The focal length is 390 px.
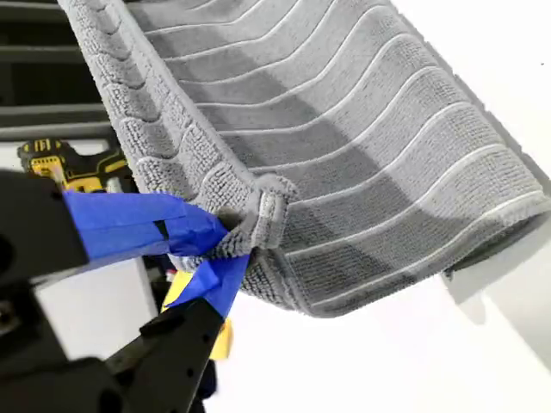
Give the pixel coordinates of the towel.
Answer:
[344, 129]

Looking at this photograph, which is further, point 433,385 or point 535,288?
point 433,385

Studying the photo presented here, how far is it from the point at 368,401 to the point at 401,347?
62 mm

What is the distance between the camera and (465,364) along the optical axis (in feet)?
0.647

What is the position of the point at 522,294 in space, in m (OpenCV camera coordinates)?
(0.103, 0.037, 0.165)

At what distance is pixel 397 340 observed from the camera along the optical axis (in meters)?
0.234

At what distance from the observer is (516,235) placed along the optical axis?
0.161 m

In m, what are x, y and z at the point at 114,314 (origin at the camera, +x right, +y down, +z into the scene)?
(-0.331, 0.219, 0.788)

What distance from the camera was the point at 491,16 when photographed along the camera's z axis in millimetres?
160

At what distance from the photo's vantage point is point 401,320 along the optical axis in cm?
22.8

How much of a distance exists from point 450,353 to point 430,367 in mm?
19

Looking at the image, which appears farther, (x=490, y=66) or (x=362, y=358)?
(x=362, y=358)

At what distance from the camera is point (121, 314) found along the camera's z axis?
790 millimetres

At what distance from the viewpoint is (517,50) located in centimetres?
15.3

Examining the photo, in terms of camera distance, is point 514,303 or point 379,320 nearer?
point 514,303

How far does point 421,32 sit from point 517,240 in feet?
0.364

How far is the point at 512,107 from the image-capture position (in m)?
0.160

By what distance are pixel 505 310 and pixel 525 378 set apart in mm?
32
